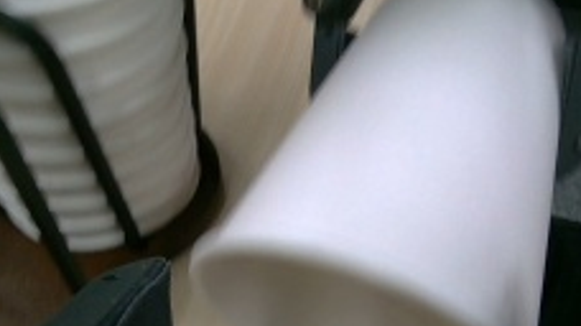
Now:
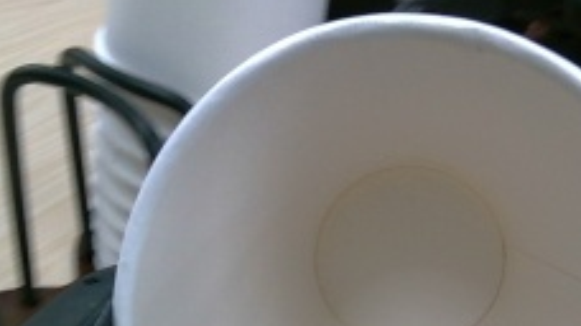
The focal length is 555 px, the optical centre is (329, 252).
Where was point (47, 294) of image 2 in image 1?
out of view
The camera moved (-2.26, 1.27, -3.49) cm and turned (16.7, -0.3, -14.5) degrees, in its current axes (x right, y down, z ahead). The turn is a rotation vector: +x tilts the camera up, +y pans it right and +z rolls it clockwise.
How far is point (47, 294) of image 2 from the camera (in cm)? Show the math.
In image 1: out of view, so can't triangulate
Depth ~ 25.7 cm
